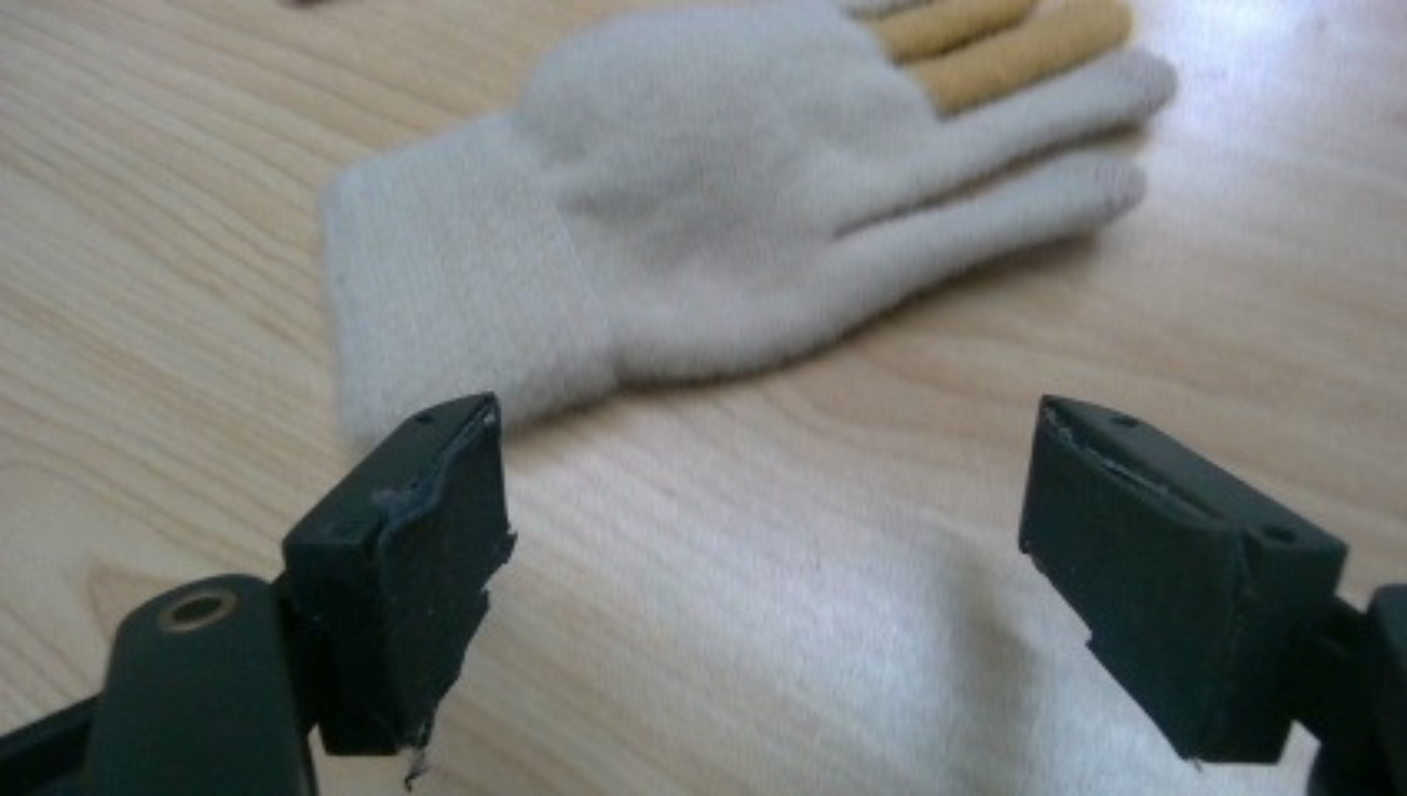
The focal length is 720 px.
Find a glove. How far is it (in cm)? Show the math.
Position in the image: (731, 180)
Opposite edges: (326, 277), (1173, 81)
Span in pixels = sqrt((1173 - 326)^2 + (277 - 81)^2) = 869 px
Real span ≈ 20.0 cm
Distance = focal length * real span / span in pixels = 720 * 20.0 / 869 = 16.6 cm
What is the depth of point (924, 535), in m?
0.127
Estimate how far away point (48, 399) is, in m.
0.154
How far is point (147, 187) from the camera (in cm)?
18.9
